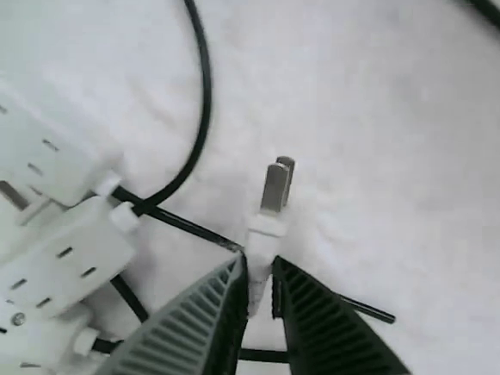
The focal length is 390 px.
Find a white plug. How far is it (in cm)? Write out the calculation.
Pixel: (56, 153)
Edge pixels: (23, 184), (74, 109)
Apparent span = √((74 − 23)² + (184 − 109)²) = 91 px
True span ≈ 3.4 cm
Depth = focal length × true span ÷ apparent span = 390 × 3.4 ÷ 91 = 14.6 cm
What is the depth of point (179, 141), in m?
0.153
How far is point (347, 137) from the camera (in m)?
0.146
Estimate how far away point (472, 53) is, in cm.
13.3
